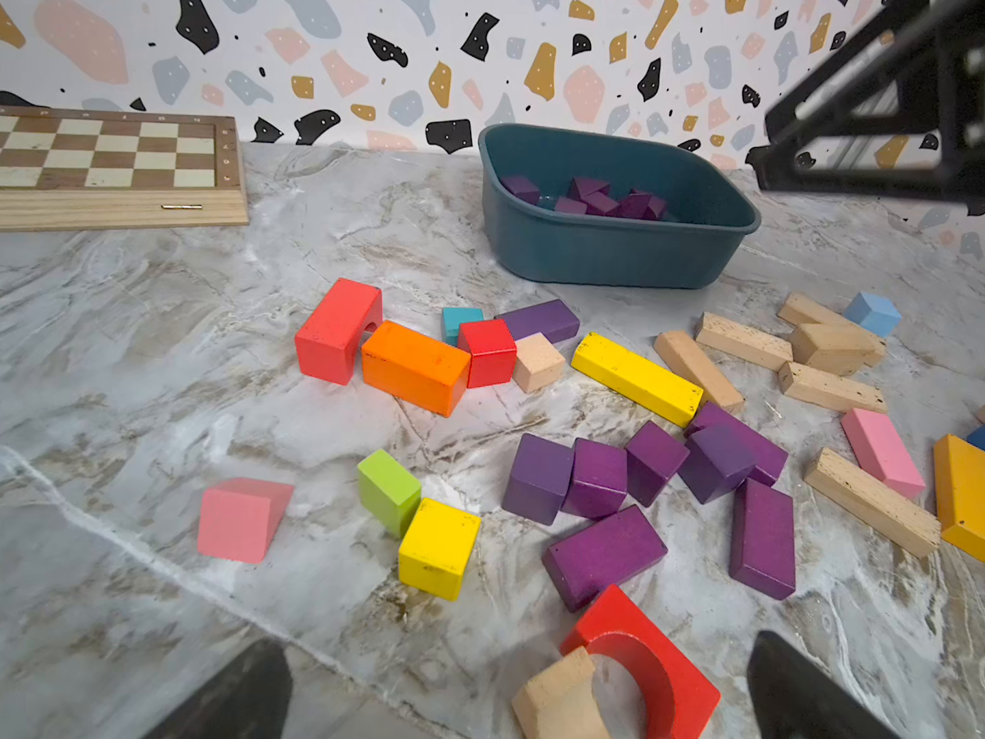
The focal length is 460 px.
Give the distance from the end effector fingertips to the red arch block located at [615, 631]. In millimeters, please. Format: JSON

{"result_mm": 109}

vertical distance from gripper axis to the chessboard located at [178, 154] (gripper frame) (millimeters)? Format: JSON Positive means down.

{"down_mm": -83}

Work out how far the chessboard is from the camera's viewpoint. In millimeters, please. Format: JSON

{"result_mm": 348}

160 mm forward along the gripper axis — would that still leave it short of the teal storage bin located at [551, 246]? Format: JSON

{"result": true}

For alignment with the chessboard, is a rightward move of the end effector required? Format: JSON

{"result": false}

